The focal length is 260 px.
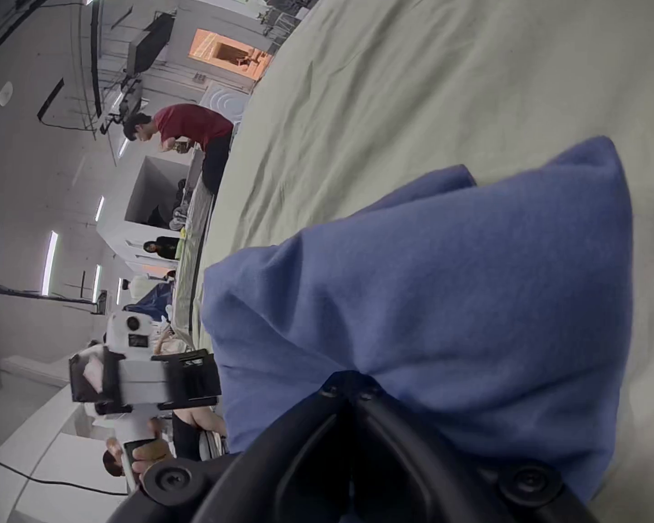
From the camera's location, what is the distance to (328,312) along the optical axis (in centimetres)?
10.4

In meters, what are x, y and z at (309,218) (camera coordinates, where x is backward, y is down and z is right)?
(-0.194, -0.033, -0.013)

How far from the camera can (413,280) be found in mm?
78

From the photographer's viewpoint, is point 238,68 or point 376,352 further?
point 238,68

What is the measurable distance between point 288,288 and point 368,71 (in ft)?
0.59

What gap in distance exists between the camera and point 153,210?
241.12 inches

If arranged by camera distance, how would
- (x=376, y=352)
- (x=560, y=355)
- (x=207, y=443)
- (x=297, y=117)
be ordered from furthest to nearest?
(x=207, y=443) > (x=297, y=117) > (x=376, y=352) > (x=560, y=355)

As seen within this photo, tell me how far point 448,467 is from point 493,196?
0.08 metres

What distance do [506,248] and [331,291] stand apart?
65 millimetres

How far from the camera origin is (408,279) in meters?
0.08

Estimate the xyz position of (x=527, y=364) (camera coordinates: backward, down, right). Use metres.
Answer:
(-0.052, 0.028, 0.054)

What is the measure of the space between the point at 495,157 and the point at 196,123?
203.5 centimetres

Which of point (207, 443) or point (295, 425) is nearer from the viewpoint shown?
point (295, 425)

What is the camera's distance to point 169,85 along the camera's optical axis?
5.42 m

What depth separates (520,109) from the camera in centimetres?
6.9

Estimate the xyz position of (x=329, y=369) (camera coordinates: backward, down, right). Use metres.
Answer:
(-0.117, 0.051, 0.001)

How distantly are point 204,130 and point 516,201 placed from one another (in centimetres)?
205.3

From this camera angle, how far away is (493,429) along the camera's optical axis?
5.8 centimetres

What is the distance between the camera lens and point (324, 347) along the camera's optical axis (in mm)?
107

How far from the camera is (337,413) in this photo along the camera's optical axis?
0.07 meters

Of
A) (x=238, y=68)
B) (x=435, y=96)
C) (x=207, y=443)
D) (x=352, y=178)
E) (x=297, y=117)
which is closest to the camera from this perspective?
(x=435, y=96)

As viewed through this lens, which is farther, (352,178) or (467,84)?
(352,178)

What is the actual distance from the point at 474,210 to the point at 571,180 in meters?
0.03
